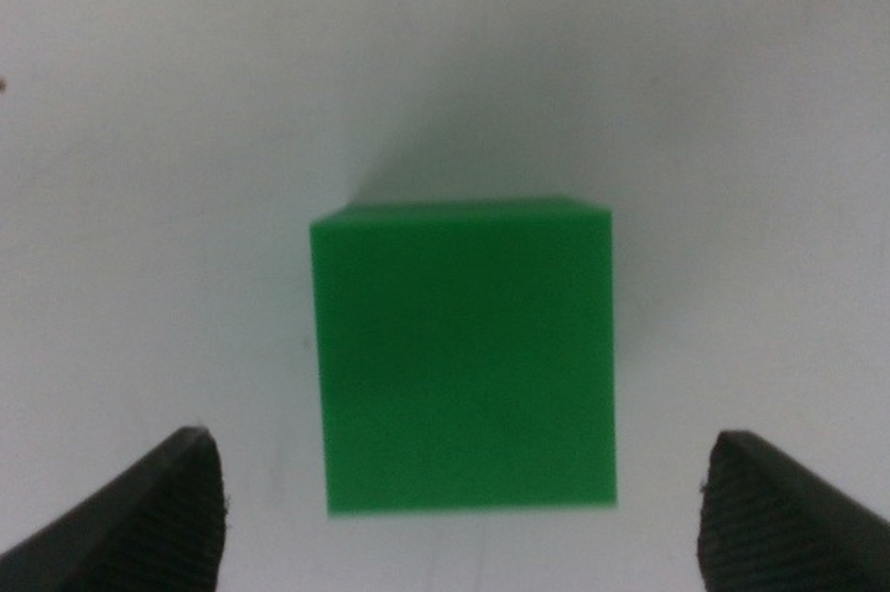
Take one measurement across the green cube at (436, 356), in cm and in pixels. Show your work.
Actual span: about 5.1 cm
Edges: (319, 361), (612, 350)
Span in pixels = sqrt((612 - 319)^2 + (361 - 350)^2) = 293 px
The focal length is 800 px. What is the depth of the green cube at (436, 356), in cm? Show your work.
Depth = focal length * actual span / span in pixels = 800 * 5.1 / 293 = 13.9 cm
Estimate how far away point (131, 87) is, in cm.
17.4
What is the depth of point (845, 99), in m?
0.171
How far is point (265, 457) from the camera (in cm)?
18.6
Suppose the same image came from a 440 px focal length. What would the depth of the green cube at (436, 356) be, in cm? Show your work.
Depth = focal length * actual span / span in pixels = 440 * 5.1 / 293 = 7.7 cm
